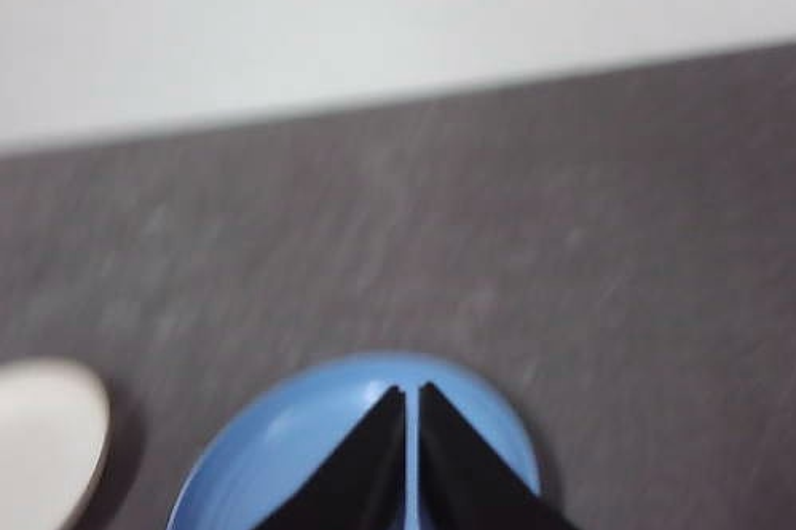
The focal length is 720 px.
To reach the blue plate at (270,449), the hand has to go left.
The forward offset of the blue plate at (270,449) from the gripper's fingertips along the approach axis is 25.4 centimeters.
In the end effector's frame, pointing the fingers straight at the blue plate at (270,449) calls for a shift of 8.3 centimeters to the left and 20.5 centimeters down.
